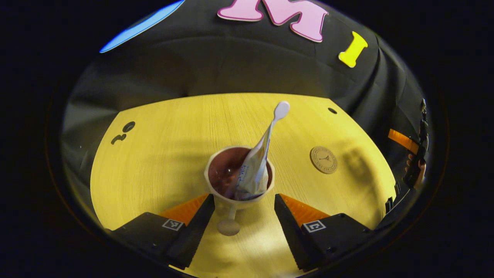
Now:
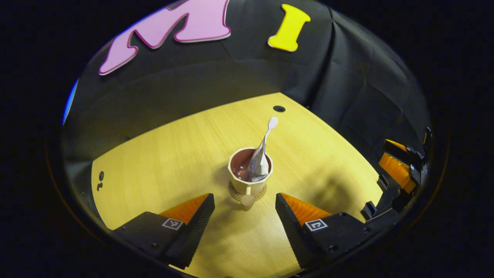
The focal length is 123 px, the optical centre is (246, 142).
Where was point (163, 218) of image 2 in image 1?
on the gripper
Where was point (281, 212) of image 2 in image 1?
on the gripper
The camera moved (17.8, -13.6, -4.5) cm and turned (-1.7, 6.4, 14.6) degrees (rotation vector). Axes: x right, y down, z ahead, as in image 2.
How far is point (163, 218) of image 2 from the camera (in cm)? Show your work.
Same point in image 1: it moves with the camera, so can't triangulate
Depth by eye ≈ 6.0 cm
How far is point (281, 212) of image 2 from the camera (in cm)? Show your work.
Same point in image 1: it moves with the camera, so can't triangulate
Depth by eye ≈ 10.8 cm
